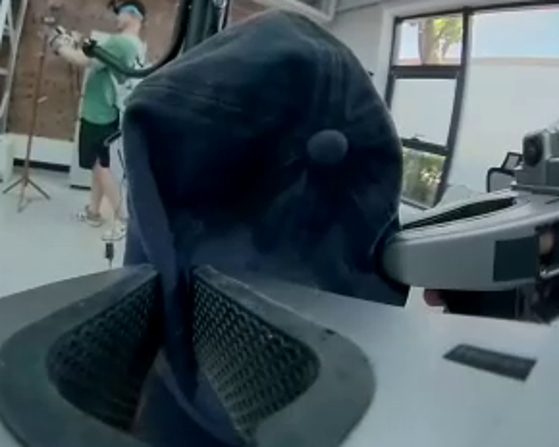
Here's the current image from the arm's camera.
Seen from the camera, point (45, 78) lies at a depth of 2.03m.
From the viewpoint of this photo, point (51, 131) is 2.31m away.
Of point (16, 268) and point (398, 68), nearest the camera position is point (16, 268).
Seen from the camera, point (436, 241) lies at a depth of 0.14m.
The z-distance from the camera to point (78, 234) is 1.69m.
